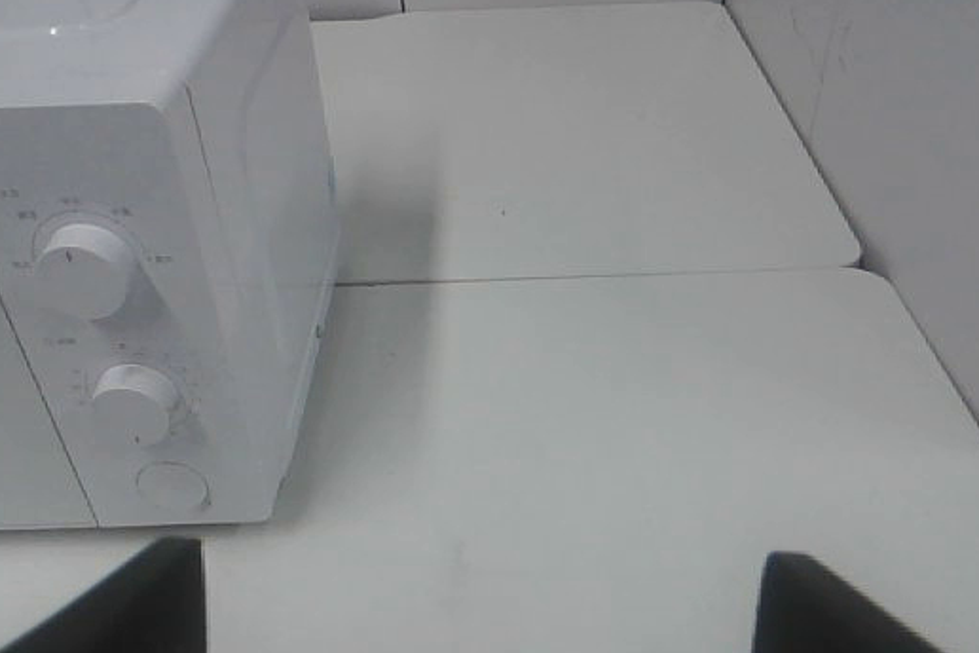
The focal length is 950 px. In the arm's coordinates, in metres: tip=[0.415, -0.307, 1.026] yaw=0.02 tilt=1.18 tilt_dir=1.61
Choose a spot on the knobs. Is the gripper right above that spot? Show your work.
Knobs: pixel (82, 266)
Where the gripper would land: below the image
Gap right in the image ≈ -0.164 m
Gap up in the image ≈ 0.245 m
Image right, in the arm's axes = (cos(yaw), sin(yaw)) = (cos(0.02), sin(0.02)) = (1.000, 0.020)
Image up, in the arm's axes = (-sin(yaw), cos(yaw)) = (-0.020, 1.000)
Move = gap right * image right + gap up * image up = -0.164 * (1.000, 0.020) + 0.245 * (-0.020, 1.000) = (-0.169, 0.242) m
New position = tip + move = (0.415, -0.307) + (-0.169, 0.242) = (0.246, -0.065) m
Length of the move = sqrt((-0.169)^2 + 0.242^2) = 0.295 m
Lined up (within 0.02 m)? 0.295 >= 0.02, so no
